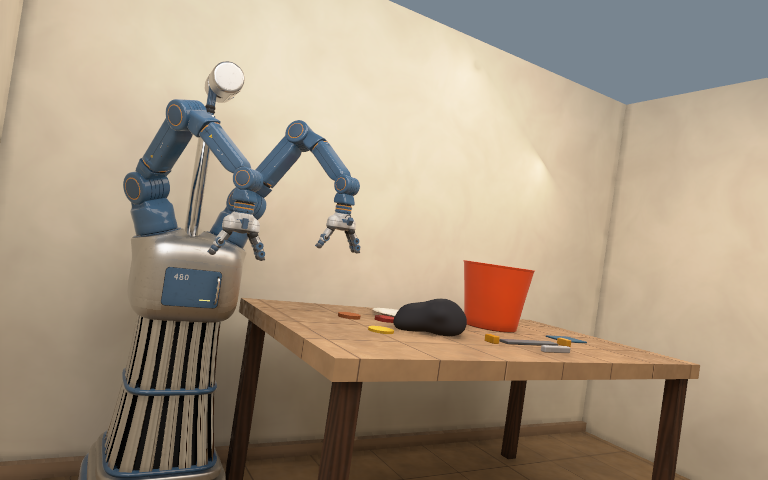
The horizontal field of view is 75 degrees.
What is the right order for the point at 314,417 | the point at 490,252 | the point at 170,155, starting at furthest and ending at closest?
the point at 490,252
the point at 314,417
the point at 170,155

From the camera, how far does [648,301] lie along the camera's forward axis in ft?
10.702

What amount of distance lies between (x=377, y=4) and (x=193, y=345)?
1.888m

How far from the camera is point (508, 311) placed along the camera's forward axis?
219.4 cm

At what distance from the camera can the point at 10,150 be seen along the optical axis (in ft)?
6.072

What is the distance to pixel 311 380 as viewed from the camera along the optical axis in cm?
250.6

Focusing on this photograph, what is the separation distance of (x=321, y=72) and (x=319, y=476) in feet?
5.993

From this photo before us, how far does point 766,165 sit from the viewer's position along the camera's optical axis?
109.68 inches

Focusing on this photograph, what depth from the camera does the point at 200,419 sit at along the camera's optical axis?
174.9 cm

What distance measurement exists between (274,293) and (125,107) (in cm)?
101.7

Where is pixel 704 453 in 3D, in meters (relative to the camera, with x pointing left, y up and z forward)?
(-1.835, -1.222, 2.858)

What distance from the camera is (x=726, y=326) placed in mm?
2849

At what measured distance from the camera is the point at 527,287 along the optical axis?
2.234 m

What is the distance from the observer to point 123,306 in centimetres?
206.7

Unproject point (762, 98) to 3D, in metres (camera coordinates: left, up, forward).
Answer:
(-2.159, 0.807, 2.848)

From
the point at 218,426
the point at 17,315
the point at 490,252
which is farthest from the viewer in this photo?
the point at 490,252

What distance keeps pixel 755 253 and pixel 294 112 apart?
261.3 centimetres

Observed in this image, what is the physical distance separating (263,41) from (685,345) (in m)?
2.935

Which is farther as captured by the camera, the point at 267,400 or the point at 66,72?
the point at 267,400

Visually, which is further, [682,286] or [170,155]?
[682,286]

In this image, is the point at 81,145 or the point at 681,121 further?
the point at 681,121

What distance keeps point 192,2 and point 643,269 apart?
3.058 metres

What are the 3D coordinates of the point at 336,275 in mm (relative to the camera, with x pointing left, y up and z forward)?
(242, -181, 2540)
